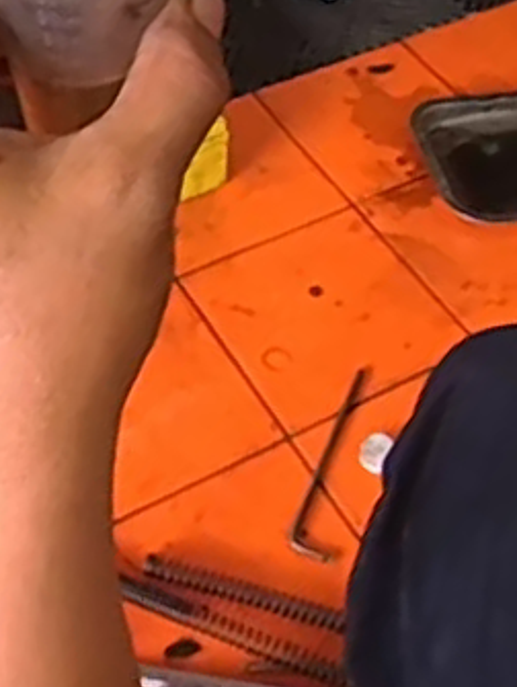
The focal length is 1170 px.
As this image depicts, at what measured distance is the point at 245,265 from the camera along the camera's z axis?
110.1 cm

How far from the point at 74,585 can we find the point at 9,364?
5.0 centimetres

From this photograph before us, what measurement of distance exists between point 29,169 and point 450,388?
1.092 ft

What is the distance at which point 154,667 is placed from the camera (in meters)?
0.854

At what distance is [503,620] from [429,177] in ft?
2.320

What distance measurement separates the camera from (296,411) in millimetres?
999

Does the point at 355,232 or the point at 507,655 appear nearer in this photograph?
the point at 507,655

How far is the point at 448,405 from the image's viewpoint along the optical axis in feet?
1.795

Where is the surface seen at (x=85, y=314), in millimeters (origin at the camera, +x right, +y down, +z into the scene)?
(-38, -6, 257)

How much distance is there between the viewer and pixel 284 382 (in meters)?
1.016

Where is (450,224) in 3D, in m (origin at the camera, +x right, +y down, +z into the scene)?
(0.186, -0.116, 1.130)

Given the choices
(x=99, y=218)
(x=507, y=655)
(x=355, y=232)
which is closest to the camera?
(x=99, y=218)

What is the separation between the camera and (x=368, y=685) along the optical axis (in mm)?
599

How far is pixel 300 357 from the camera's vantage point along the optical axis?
1033 mm

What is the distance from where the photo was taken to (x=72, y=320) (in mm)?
256

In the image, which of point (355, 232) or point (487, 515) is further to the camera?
point (355, 232)

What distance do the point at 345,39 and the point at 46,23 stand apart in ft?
3.709

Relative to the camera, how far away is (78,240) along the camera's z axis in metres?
0.254

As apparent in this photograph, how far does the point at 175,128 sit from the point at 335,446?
0.735 meters

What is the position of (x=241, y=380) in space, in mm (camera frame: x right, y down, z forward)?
(-15, 31, 1016)

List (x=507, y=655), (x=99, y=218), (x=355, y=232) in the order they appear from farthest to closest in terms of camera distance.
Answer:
(x=355, y=232)
(x=507, y=655)
(x=99, y=218)

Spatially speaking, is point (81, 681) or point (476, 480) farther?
point (476, 480)

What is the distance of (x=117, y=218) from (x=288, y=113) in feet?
3.275
